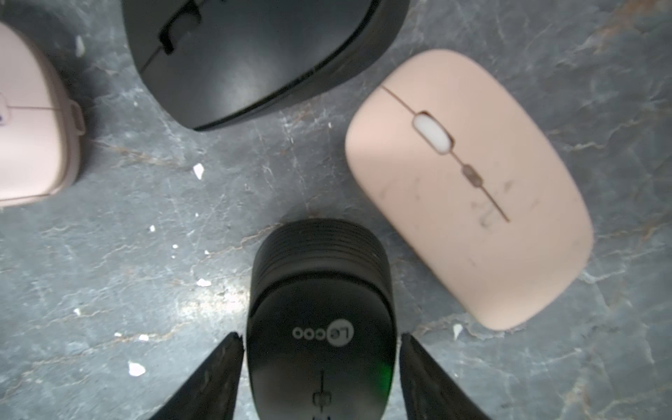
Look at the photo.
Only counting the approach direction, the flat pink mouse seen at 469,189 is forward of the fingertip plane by 1.1 centimetres.
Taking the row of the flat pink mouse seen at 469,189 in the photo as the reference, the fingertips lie below it.
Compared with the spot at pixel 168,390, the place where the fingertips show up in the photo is higher.
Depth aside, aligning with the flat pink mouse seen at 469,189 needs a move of 4.8 centimetres right and 5.9 centimetres up.
